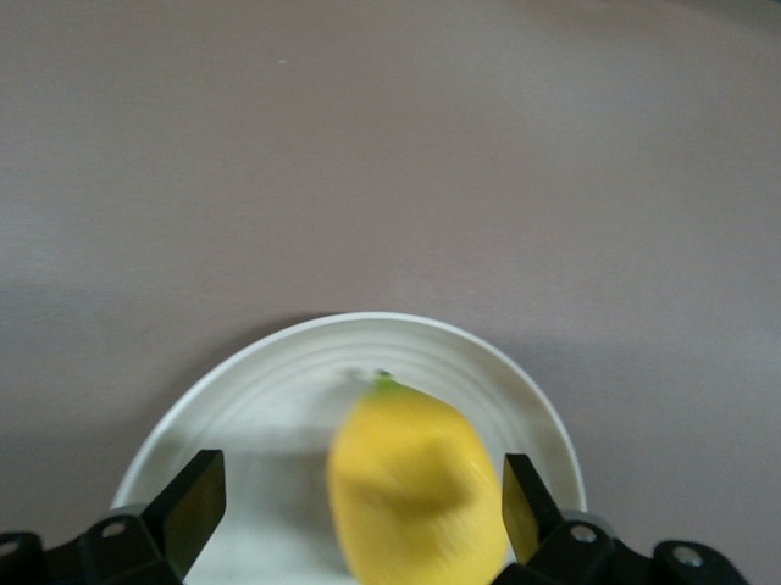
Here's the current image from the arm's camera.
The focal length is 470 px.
Q1. What is the separation between the fingertips and the lemon at (x=413, y=482)? (in cm) No need to be exact.
A1. 2

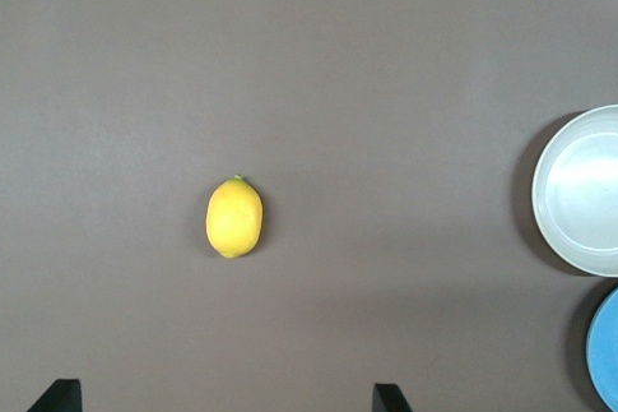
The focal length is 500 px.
Q2. What is the separation between the fingertips and the lemon at (x=236, y=208)? (in cm) No need to be exact.
A2. 38

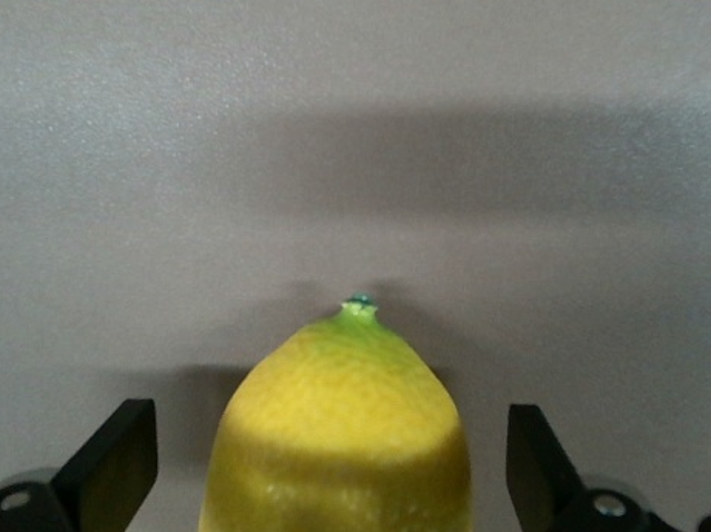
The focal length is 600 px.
Q3. What is the separation between the fingertips and the lemon at (x=340, y=471)? (in cm) No need to be exact.
A3. 5

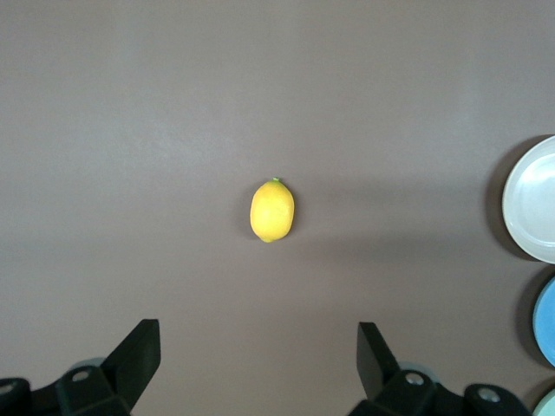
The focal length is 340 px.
Q4. What is the separation between the fingertips and the lemon at (x=272, y=208)? (in cm) No need to be exact.
A4. 31

